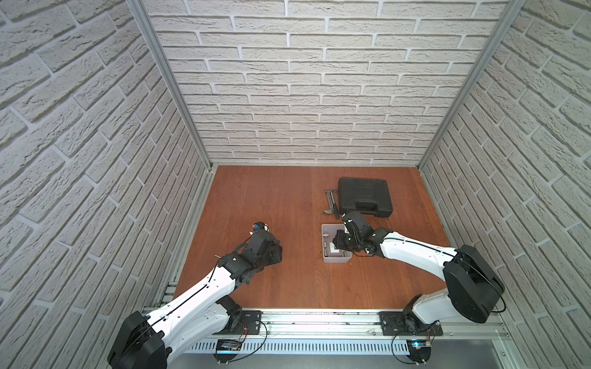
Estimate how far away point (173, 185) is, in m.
0.942
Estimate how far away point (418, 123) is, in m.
1.067
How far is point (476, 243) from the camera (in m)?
0.865
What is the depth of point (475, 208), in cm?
87.9
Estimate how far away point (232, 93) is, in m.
0.953
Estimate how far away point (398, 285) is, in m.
0.842
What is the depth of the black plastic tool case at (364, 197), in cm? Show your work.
Actual size ≈ 24.1 cm
Edge pixels: (338, 195), (391, 199)
Size in pixels = √((391 − 338)² + (199 − 195)²) = 53 px
Focal length ≈ 220 px
Distance = focal length × actual size ÷ size in pixels = 220 × 24.1 ÷ 53 = 100.0 cm
